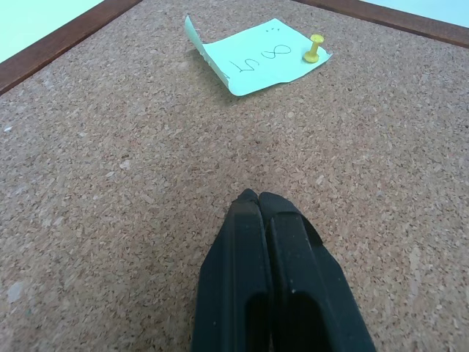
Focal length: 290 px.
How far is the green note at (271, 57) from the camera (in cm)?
15.5
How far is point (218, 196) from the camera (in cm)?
10.7
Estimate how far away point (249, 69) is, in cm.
14.8
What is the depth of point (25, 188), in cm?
10.7
